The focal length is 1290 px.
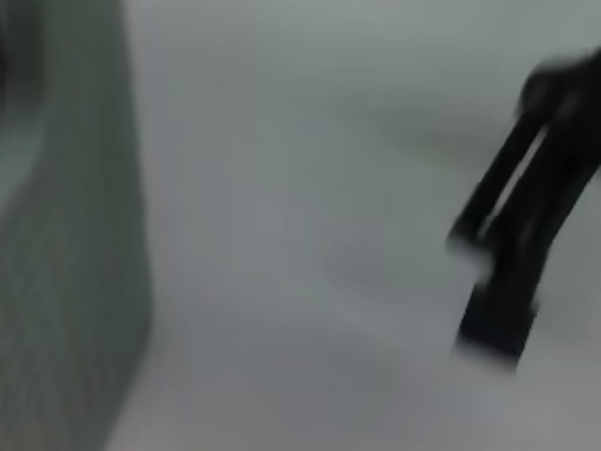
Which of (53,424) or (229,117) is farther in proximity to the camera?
(229,117)

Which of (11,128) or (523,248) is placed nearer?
(11,128)

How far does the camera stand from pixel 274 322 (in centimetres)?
40.8

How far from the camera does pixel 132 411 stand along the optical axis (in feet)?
1.273

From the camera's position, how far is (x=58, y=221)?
29.0 centimetres

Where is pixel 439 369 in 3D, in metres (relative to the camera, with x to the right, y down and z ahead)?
(0.042, 0.044, 0.397)

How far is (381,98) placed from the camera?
472 mm

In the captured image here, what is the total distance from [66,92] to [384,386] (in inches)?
6.49

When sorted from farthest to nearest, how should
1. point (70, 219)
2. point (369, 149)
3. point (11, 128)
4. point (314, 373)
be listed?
point (369, 149) → point (314, 373) → point (70, 219) → point (11, 128)

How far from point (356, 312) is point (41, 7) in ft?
0.643

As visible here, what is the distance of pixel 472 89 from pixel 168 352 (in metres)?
0.155

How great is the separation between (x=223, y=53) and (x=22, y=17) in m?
0.247

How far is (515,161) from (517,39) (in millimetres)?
173

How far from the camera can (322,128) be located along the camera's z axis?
46.2cm

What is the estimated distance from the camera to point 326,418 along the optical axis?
1.269ft

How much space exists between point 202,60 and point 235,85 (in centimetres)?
1.9

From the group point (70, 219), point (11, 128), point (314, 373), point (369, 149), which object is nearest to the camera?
point (11, 128)

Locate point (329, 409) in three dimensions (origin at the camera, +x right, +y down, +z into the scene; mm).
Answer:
(8, 55, 389)

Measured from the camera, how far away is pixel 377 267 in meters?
0.422

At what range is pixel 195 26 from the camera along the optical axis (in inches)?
19.56

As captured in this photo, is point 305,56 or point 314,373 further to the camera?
point 305,56

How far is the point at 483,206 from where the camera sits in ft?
1.101

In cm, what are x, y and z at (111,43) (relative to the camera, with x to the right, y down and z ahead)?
(-4.4, -4.2, 29.7)
